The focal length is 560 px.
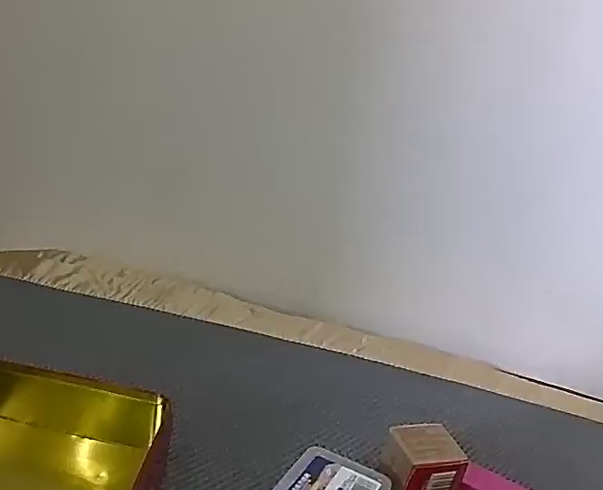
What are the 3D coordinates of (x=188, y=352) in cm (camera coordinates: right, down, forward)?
(-10.2, 9.7, 49.5)

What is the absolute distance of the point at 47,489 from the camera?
11.27 inches

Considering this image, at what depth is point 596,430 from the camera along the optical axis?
47.5 centimetres

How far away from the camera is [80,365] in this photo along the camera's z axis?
1.447 feet

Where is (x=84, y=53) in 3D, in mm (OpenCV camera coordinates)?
(-230, -232, 590)

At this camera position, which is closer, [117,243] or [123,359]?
[123,359]

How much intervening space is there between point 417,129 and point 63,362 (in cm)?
40.2

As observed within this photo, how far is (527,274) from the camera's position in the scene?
1.844 feet

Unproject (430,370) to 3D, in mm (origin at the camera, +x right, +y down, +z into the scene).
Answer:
(135, 121, 558)

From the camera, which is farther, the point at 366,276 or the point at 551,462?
the point at 366,276

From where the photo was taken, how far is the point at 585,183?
527 mm

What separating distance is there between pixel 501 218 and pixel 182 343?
0.346 metres

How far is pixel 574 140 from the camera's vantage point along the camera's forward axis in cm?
51.9

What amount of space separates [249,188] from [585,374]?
0.422 metres

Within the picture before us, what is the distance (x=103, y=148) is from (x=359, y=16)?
0.320 metres

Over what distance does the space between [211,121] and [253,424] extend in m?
0.328

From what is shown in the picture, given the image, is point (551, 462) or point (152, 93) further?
point (152, 93)

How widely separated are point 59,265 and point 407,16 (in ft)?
1.588

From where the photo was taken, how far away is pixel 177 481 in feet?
1.057

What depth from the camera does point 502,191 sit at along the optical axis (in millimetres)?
548

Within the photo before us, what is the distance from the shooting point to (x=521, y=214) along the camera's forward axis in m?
0.550
